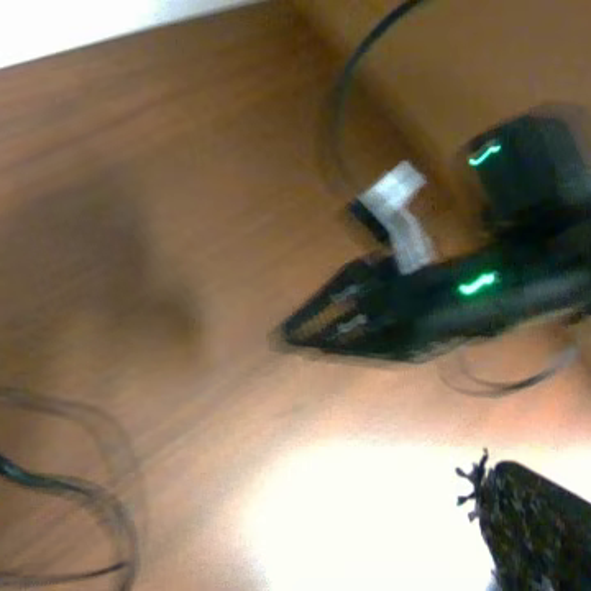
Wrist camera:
**Question:** Which way must you shift to be aligned with the green light seen at (467, 288): left or right?
**Answer:** right

**Question:** Forward gap along the gripper's pointing direction between gripper tips and the green light seen at (467, 288) in millimetres? A rough figure will do. Leave out the unit.
**Answer:** 229

